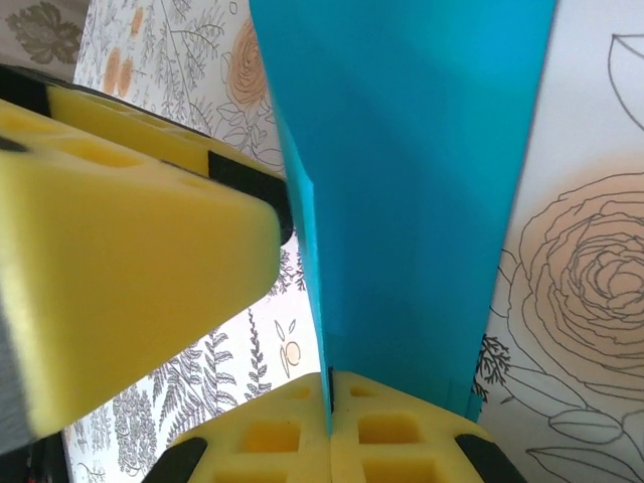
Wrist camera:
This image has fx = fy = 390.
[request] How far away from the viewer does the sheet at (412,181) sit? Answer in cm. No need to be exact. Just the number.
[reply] 9
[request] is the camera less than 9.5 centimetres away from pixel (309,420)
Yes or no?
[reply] yes
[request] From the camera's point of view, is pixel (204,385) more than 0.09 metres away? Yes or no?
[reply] yes
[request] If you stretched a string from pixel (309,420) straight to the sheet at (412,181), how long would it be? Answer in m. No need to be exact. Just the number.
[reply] 0.06
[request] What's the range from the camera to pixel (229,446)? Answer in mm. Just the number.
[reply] 60
